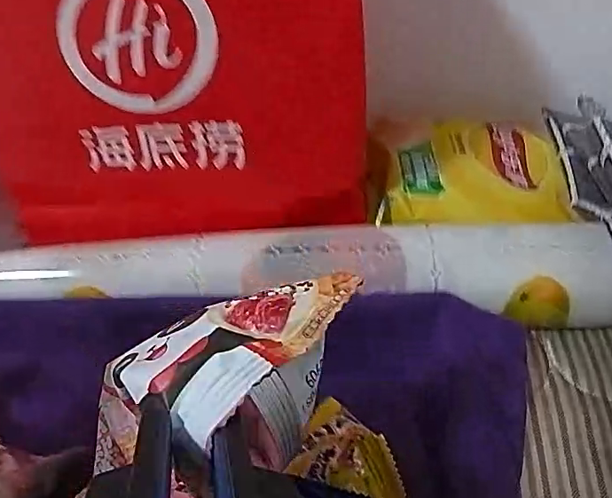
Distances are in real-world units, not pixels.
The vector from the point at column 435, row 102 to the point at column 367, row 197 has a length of 12.8 cm.
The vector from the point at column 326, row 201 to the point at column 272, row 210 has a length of 3.1 cm.
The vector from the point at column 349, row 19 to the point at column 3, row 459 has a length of 24.5 cm.
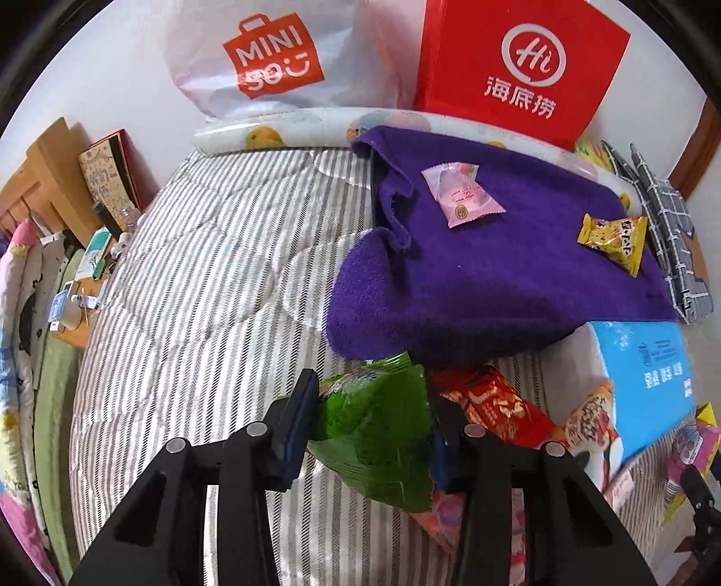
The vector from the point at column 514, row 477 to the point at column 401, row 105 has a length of 38.2 cm.
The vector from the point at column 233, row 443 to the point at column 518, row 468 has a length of 8.4 cm.
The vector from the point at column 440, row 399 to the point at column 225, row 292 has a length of 15.6 cm.
